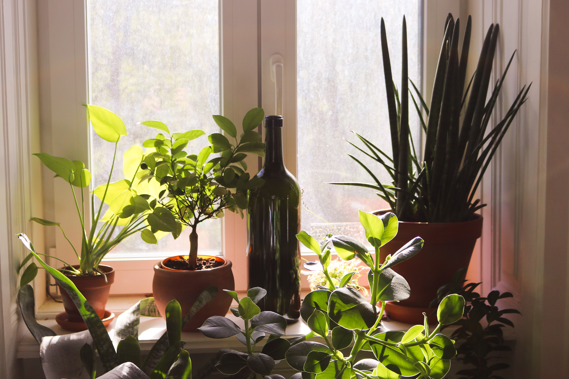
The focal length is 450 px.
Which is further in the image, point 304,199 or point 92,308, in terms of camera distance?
point 304,199

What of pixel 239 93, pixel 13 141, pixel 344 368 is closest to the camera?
pixel 344 368

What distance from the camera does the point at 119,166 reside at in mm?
1181

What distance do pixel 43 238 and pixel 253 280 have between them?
1.89 feet

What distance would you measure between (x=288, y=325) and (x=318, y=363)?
50 cm

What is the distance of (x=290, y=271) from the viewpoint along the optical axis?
3.33 feet

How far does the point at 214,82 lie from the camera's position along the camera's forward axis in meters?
1.20

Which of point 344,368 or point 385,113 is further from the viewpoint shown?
point 385,113

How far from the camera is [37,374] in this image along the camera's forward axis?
95cm

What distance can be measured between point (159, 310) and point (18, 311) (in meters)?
0.29

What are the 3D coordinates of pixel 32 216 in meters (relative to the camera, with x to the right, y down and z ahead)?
(-0.60, 0.06, 1.05)

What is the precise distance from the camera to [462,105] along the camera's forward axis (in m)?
1.08

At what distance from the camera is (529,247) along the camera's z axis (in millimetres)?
979

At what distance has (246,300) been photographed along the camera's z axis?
2.17 feet

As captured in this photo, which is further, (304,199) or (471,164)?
(304,199)

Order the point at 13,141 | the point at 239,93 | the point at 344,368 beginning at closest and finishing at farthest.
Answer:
the point at 344,368 < the point at 13,141 < the point at 239,93

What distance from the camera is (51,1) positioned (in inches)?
43.8

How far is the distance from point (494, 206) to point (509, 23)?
0.43 m

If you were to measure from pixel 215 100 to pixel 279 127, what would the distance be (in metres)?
0.29

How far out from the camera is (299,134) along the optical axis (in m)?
1.24

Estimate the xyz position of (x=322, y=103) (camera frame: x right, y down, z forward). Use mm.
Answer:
(105, -237, 1241)

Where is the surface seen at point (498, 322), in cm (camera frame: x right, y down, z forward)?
(51, 32, 108)

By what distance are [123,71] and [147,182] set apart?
33 cm
